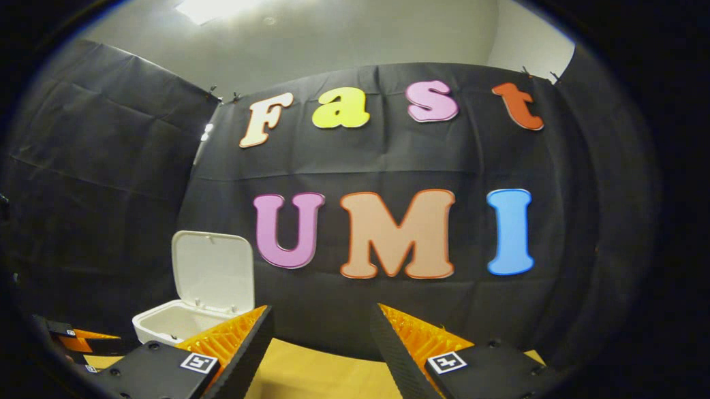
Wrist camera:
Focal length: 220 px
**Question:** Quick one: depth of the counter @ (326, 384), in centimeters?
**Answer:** 38.0 centimeters or so.

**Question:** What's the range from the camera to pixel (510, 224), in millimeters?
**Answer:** Depth: 555 millimeters.

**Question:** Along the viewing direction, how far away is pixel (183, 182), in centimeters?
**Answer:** That's 93.7 centimeters.

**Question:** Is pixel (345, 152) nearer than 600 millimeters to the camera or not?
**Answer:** nope

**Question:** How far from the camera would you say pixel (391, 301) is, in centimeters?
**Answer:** Roughly 58.1 centimeters.

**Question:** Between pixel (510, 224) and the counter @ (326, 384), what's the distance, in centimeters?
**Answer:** Close to 72.2 centimeters.

